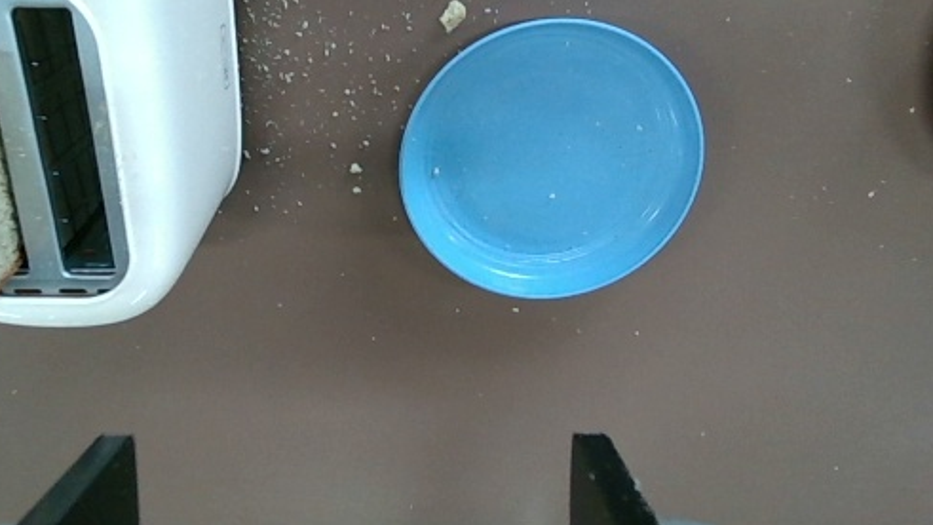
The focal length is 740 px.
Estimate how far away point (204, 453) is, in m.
0.608
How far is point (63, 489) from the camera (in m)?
0.125
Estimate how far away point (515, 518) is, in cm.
63.9
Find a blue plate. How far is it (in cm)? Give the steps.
Pixel: (555, 143)
Edges: (401, 158), (702, 158)
Apparent size = 702 - 401 = 301 px
True size ≈ 19.6 cm
Depth = focal length × true size / apparent size = 740 × 19.6 / 301 = 48.2 cm
